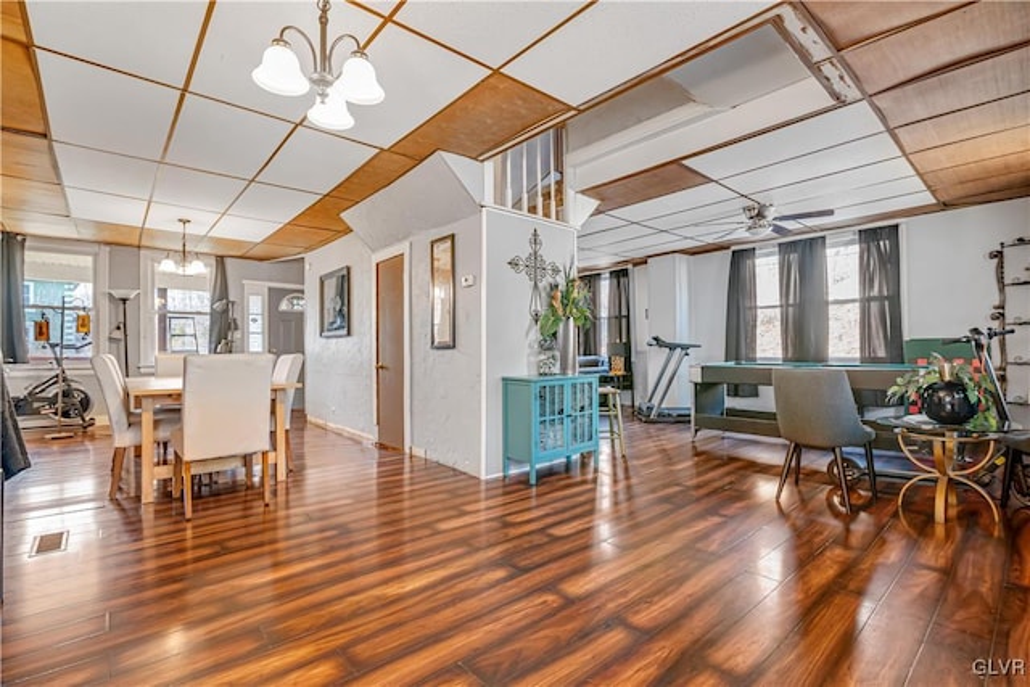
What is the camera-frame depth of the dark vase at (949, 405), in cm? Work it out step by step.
Edge pixels: (921, 404), (975, 404)
Actual size across the line of sight ≈ 33.5 cm
Size in the image = 975 − 921 = 54 px
Focal length ≈ 490 px
Depth = focal length × actual size ÷ size in the image = 490 × 33.5 ÷ 54 = 304.0 cm
